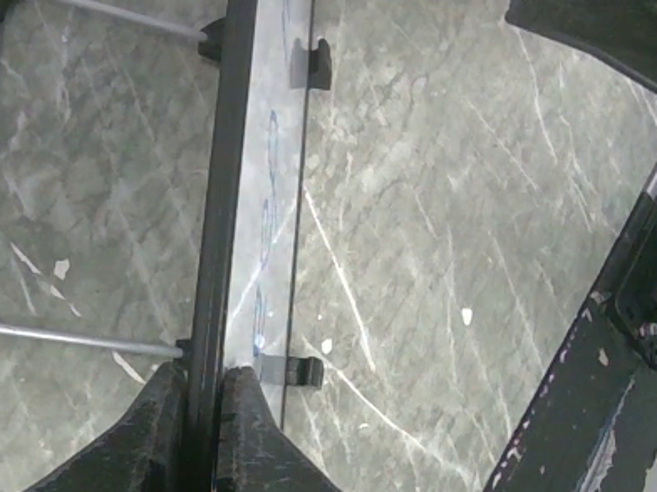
| proximity winner the point at (651, 24) vs the point at (426, 206) | point at (651, 24) |
| the point at (342, 144) depth (inches) | 15.8 |
| camera depth of the point at (377, 171) (inches) | 16.3 |
| camera depth of the point at (106, 472) (inches) | 3.4 |
| lens-to-point at (213, 395) distance (inches) | 4.8 |
